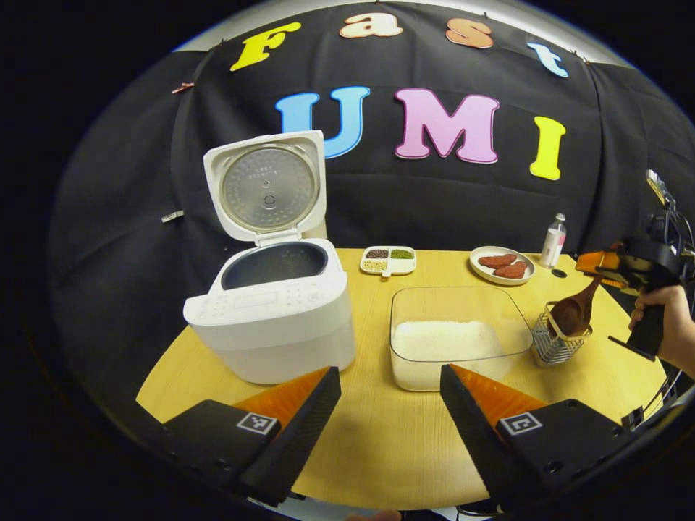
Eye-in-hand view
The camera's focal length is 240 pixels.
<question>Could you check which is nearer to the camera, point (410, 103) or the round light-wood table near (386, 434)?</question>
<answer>It's the round light-wood table near (386, 434).</answer>
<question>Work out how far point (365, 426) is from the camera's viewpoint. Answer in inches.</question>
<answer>That's 9.6 inches.</answer>
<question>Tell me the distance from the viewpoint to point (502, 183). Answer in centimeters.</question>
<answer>Around 62.1 centimeters.</answer>
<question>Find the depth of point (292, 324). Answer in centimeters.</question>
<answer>Point (292, 324) sits about 24.1 centimeters away.</answer>
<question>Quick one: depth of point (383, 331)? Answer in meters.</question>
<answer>Approximately 0.427 meters.</answer>
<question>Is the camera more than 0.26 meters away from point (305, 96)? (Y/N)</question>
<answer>Y.</answer>
